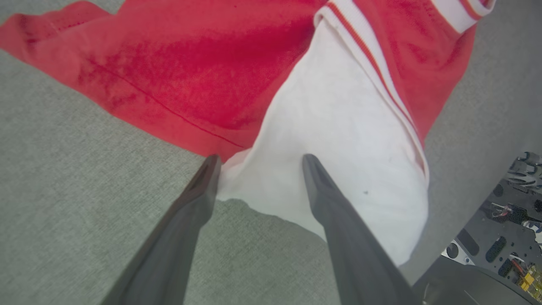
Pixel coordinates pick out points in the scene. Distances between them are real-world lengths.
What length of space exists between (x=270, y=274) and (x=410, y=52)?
0.170 meters

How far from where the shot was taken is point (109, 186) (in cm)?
12.2

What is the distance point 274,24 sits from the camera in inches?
4.53

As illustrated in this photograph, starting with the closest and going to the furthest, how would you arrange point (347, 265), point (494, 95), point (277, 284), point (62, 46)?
point (347, 265), point (62, 46), point (277, 284), point (494, 95)

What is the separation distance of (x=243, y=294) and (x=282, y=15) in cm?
17.1

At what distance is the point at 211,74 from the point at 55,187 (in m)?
0.119

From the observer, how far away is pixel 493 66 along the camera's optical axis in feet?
0.525

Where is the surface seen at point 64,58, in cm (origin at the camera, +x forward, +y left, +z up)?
(9.8, 10.4, 4.4)

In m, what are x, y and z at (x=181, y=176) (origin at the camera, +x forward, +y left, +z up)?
(0.126, 0.054, -0.019)

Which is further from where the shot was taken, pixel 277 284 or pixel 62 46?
pixel 277 284

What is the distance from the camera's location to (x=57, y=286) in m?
0.115

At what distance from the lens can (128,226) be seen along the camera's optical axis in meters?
0.121

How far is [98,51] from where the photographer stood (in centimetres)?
10.1

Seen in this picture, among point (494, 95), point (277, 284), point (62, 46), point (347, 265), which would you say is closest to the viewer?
point (347, 265)

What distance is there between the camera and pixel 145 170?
0.409 ft

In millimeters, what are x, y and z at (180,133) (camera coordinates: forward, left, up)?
(126, 55, 8)

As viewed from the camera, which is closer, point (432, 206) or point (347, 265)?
point (347, 265)

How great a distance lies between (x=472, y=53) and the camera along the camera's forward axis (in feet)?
0.515

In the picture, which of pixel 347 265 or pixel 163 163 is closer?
pixel 347 265

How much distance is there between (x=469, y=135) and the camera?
154mm

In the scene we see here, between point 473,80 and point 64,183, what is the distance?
0.991 ft

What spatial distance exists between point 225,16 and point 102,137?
0.104 metres

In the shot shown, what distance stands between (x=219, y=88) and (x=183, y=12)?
43 mm
